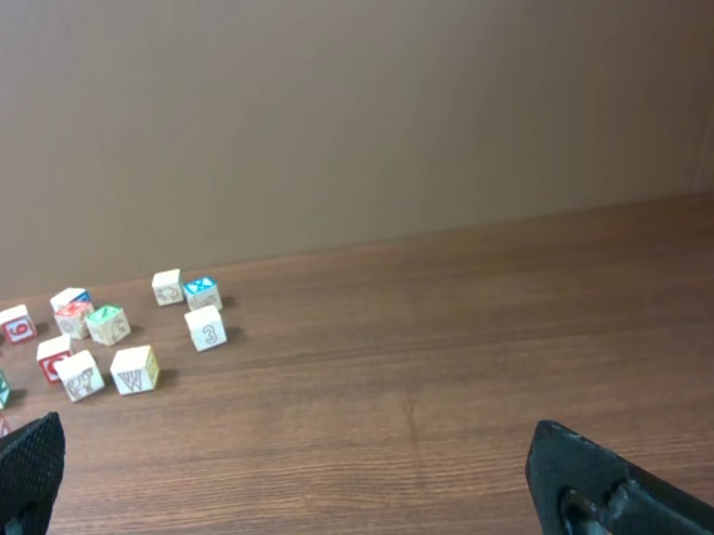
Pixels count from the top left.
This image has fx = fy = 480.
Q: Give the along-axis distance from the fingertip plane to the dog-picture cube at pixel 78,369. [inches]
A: 10.7 inches more.
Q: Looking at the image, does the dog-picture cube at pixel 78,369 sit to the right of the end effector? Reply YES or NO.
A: NO
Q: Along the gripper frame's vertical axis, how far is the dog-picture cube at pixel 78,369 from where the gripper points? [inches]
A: Shift 7.3 inches down.
